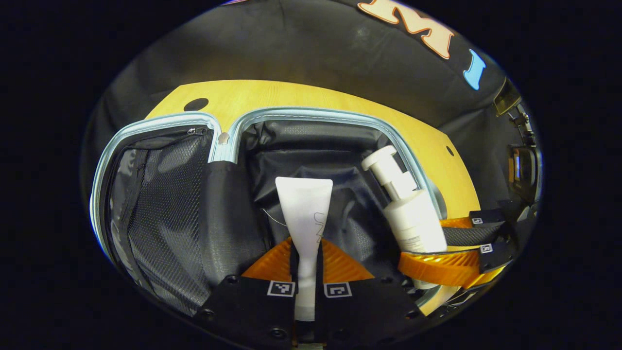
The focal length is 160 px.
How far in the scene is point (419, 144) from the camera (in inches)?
15.15

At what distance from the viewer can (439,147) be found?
17.07 inches

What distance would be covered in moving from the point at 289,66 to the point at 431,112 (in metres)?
0.56

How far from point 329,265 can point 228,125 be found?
11.69 inches

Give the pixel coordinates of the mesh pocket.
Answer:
[155,214]

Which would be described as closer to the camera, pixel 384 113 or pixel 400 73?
pixel 400 73

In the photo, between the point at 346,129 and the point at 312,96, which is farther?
the point at 312,96

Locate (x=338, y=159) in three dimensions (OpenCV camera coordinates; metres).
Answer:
(0.039, -0.029, 0.215)

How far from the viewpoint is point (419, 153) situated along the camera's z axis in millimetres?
358

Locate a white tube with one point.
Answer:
(305,214)

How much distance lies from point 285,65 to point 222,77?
0.545 feet

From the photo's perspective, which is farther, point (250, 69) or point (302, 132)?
point (250, 69)

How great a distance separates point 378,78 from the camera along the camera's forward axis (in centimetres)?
31.8

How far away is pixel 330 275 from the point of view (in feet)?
0.26

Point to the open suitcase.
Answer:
(340,146)

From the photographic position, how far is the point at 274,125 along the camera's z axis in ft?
0.55

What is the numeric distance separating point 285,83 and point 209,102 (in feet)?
0.66

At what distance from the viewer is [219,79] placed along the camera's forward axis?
275mm

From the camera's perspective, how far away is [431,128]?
1.634 ft

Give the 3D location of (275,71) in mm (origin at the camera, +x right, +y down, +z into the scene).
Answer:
(-88, -300, 295)
